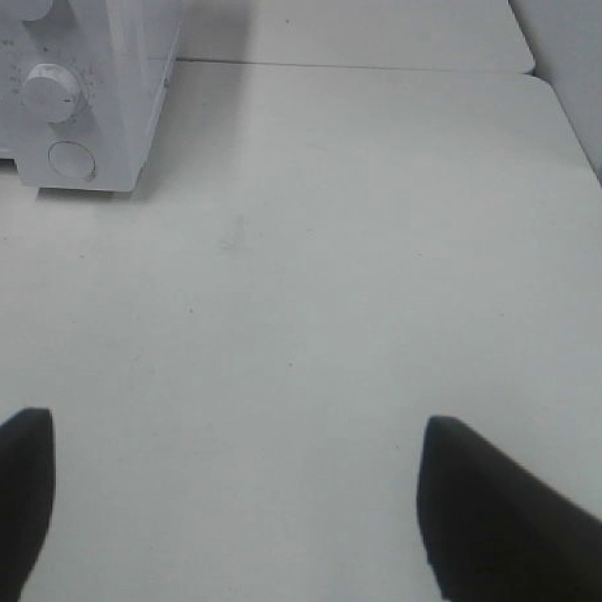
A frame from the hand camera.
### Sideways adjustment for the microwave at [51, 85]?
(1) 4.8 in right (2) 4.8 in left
(2)

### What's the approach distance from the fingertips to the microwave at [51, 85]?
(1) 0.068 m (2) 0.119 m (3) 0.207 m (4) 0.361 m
(4)

